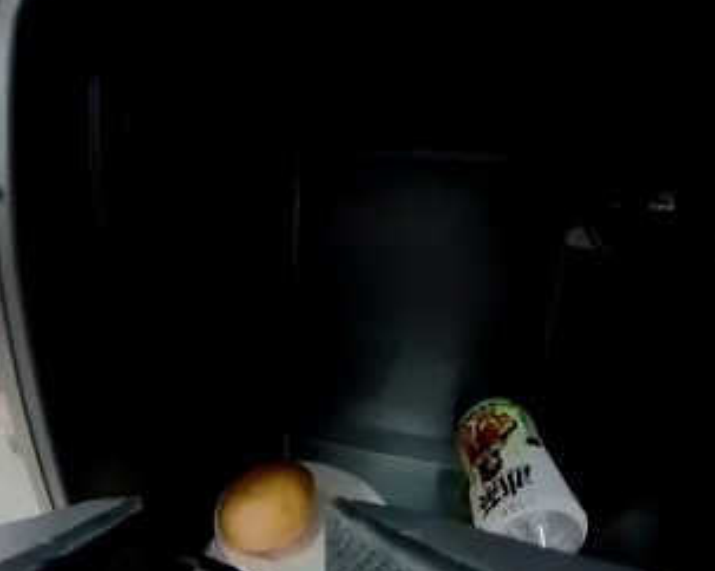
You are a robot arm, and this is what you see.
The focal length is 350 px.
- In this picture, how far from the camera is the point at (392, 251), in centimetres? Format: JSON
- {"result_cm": 40.9}
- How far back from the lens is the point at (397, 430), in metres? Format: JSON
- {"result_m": 0.452}
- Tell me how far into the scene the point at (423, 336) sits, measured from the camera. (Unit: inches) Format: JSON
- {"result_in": 16.8}
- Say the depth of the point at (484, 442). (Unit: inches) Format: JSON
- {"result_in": 14.0}
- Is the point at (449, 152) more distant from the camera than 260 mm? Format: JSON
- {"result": true}
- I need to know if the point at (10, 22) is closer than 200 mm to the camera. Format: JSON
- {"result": true}
